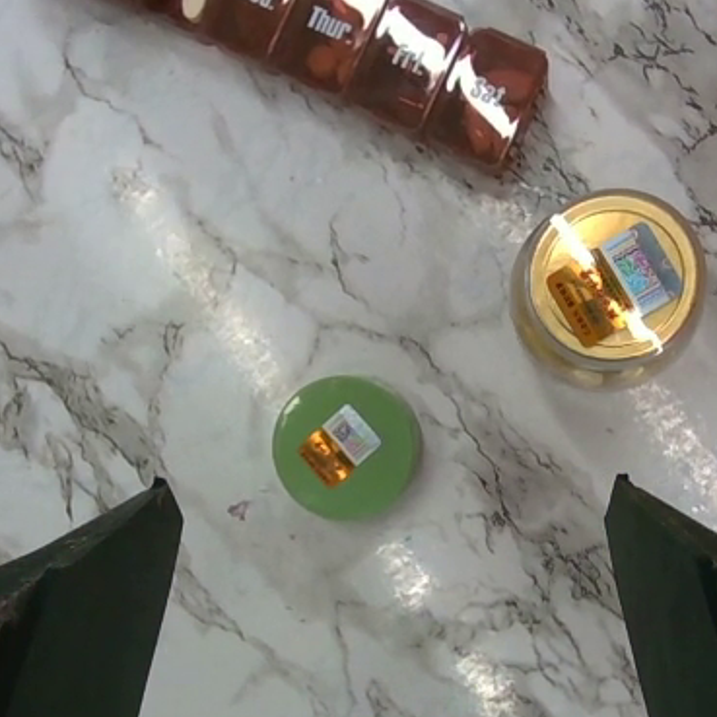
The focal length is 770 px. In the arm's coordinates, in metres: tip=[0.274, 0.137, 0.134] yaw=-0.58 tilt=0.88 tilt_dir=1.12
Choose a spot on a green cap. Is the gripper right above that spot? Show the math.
Green cap: pixel (348, 424)
Spot straight below the gripper: (457, 461)
Offset right in the image ≈ -0.035 m
Offset up in the image ≈ 0.014 m
Image right, in the arm's axes = (cos(yaw), sin(yaw)) = (cos(-0.58), sin(-0.58)) = (0.836, -0.548)
Image up, in the arm's axes = (-sin(yaw), cos(yaw)) = (0.548, 0.836)
Move = offset right * image right + offset up * image up = -0.035 * (0.836, -0.548) + 0.014 * (0.548, 0.836) = (-0.022, 0.031) m
Goal = tip + move = (0.274, 0.137) + (-0.022, 0.031) = (0.252, 0.168) m
Distance to move = sqrt((-0.022)^2 + 0.031^2) = 0.038 m
Lined up (within 0.02 m)? 0.038 >= 0.02, so no
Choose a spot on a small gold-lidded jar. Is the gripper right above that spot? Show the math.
Small gold-lidded jar: pixel (607, 282)
Spot straight below the gripper: (457, 461)
Offset right in the image ≈ 0.044 m
Offset up in the image ≈ 0.047 m
Image right, in the arm's axes = (cos(yaw), sin(yaw)) = (cos(-0.58), sin(-0.58)) = (0.836, -0.548)
Image up, in the arm's axes = (-sin(yaw), cos(yaw)) = (0.548, 0.836)
Move = offset right * image right + offset up * image up = 0.044 * (0.836, -0.548) + 0.047 * (0.548, 0.836) = (0.063, 0.015) m
Goal = tip + move = (0.274, 0.137) + (0.063, 0.015) = (0.337, 0.152) m
Distance to move = sqrt(0.063^2 + 0.015^2) = 0.065 m
Lined up (within 0.02 m)? 0.065 >= 0.02, so no
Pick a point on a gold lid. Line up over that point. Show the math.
Gold lid: pixel (568, 239)
Spot straight below the gripper: (457, 461)
Offset right in the image ≈ 0.035 m
Offset up in the image ≈ 0.056 m
Image right, in the arm's axes = (cos(yaw), sin(yaw)) = (cos(-0.58), sin(-0.58)) = (0.836, -0.548)
Image up, in the arm's axes = (-sin(yaw), cos(yaw)) = (0.548, 0.836)
Move = offset right * image right + offset up * image up = 0.035 * (0.836, -0.548) + 0.056 * (0.548, 0.836) = (0.060, 0.028) m
Goal = tip + move = (0.274, 0.137) + (0.060, 0.028) = (0.334, 0.165) m
Distance to move = sqrt(0.060^2 + 0.028^2) = 0.066 m
Lined up before moving (within 0.02 m)? 0.066 >= 0.02, so no
